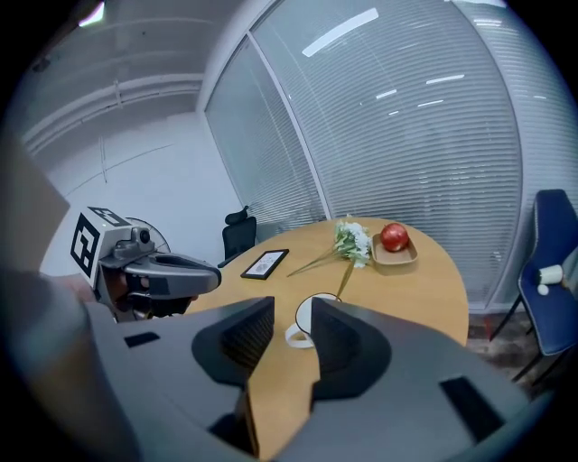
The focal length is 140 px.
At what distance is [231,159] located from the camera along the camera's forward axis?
4.339 ft

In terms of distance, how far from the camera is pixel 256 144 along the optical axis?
101.1 centimetres

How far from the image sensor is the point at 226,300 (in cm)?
44.0

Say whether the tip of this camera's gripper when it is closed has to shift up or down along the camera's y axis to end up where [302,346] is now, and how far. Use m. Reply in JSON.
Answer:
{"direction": "down", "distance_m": 0.146}

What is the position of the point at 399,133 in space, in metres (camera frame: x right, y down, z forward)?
(0.471, -0.423, 0.423)

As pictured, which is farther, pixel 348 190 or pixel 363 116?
pixel 348 190

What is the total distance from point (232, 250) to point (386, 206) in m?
1.418

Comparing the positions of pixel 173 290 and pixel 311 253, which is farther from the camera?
pixel 311 253

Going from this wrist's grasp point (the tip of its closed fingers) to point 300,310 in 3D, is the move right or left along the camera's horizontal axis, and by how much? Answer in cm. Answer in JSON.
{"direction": "right", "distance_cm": 2.2}

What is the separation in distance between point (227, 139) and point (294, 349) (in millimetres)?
1706

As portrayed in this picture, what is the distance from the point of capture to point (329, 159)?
0.708 metres

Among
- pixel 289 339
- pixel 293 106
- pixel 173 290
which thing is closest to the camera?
pixel 173 290

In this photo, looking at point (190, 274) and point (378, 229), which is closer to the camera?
point (190, 274)

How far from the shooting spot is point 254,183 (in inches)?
49.80

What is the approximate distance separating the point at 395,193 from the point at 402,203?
61 millimetres

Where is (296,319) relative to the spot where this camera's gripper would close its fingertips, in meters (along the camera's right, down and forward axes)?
(0.016, 0.083, 0.082)

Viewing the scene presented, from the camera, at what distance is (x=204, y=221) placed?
4.681ft

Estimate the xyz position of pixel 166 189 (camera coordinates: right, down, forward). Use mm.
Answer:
(-1411, -481, 1197)

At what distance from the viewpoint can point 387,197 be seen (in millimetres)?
592

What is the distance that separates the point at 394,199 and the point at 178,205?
1.919 m

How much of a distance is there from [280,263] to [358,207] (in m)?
0.535

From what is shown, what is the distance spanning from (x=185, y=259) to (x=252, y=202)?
1352mm

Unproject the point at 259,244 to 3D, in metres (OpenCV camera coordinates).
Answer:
(-0.208, 0.091, 0.889)

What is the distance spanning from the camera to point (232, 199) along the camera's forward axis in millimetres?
1569

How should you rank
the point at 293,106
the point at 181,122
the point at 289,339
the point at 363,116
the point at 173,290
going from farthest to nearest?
the point at 181,122
the point at 293,106
the point at 363,116
the point at 289,339
the point at 173,290

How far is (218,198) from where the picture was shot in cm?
149.0

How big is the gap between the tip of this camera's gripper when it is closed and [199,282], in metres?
0.094
